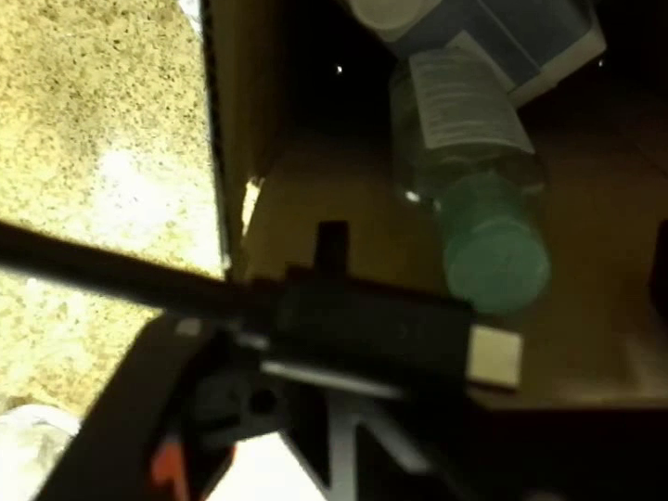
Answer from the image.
Would swinging the camera right bring the green cap near (495, 250) closer to the middle of the image?
a: no b: yes

b

Would the bottle near (467, 162) have to move leftward in the picture to reach its centre?
a: yes b: no

a

Reading the image line by line, starting at the top like a page of text, which of the bottle near (467, 162) or the green cap near (495, 250) comes earlier?
a: the bottle b: the green cap

a

Of right or left, which half of the picture contains the bottle near (467, 162)?
a: right b: left

a

